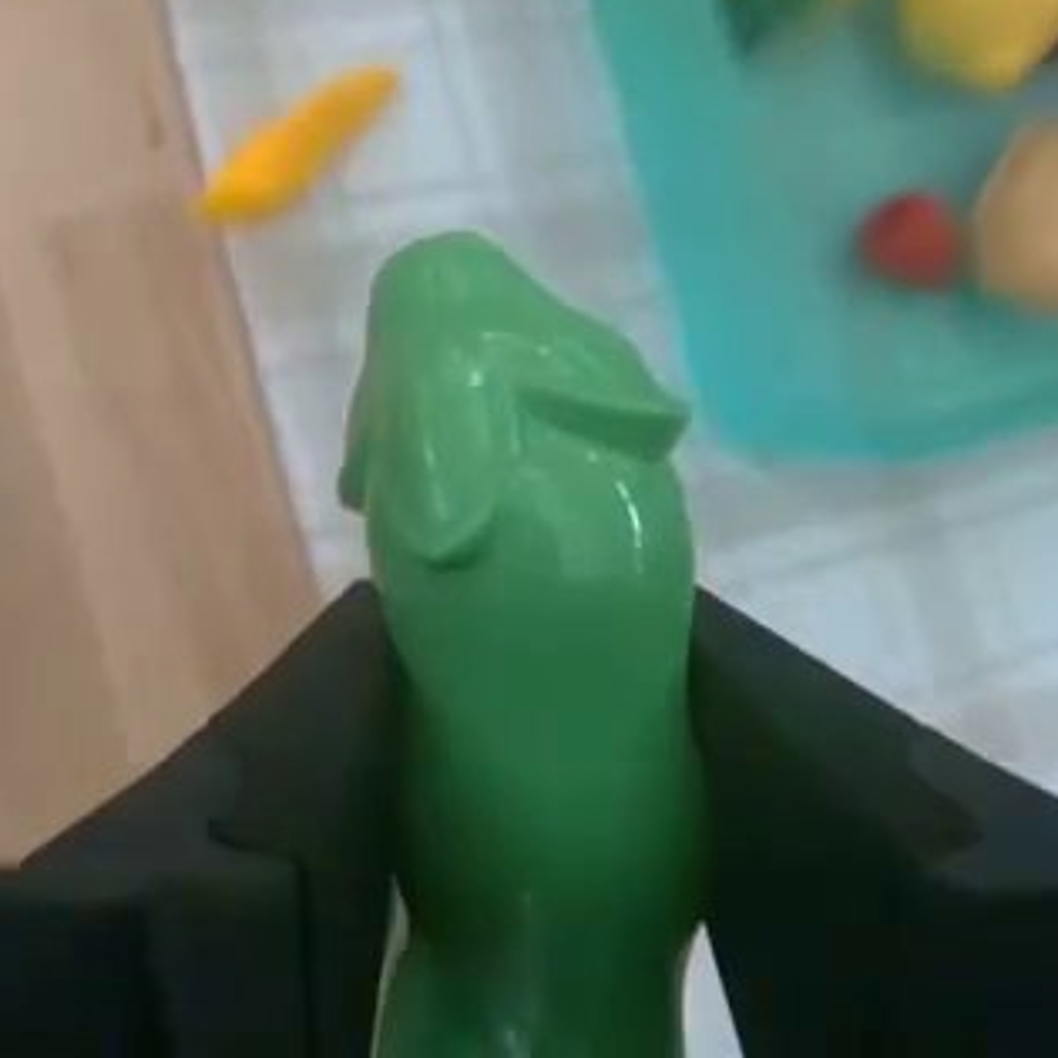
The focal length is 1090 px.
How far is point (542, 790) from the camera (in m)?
0.085
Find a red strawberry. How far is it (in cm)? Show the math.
Location: (908, 233)
Endpoints: (858, 240), (962, 240)
Apparent size = 962 - 858 = 104 px
Real size ≈ 2.7 cm
Distance from the camera = focal length · real size / apparent size = 1090 · 2.7 / 104 = 28.3 cm
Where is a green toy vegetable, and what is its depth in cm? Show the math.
Location: (512, 431)
Endpoints: (400, 652), (686, 641)
Apparent size = √((686 - 400)² + (652 - 641)²) = 286 px
Real size ≈ 2.3 cm
Distance from the camera = focal length · real size / apparent size = 1090 · 2.3 / 286 = 8.8 cm
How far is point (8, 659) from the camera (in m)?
0.248
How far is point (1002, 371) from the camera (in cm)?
30.1
